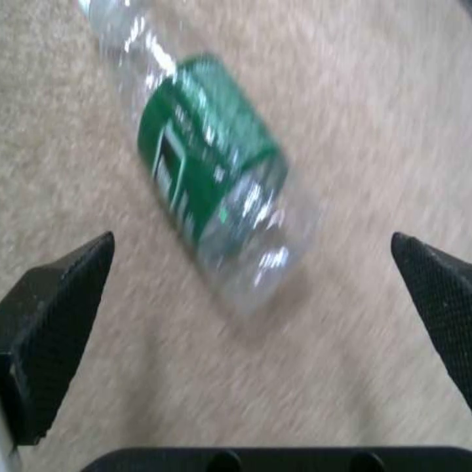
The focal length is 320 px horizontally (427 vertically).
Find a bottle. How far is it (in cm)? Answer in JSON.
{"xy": [232, 197], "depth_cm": 14.4}
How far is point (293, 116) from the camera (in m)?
0.26
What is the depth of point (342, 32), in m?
0.32
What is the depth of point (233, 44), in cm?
27.0
